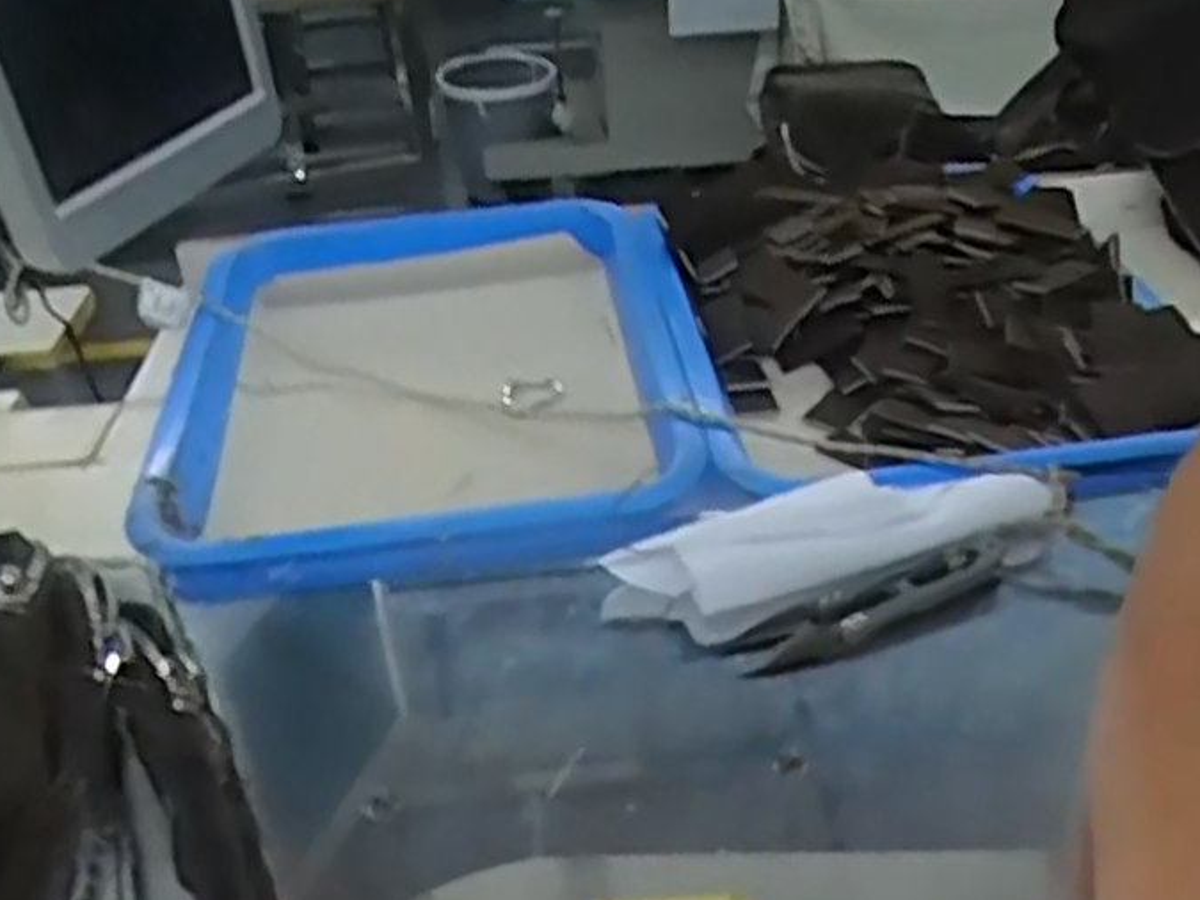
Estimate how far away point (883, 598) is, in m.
0.405
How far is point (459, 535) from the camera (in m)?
0.546
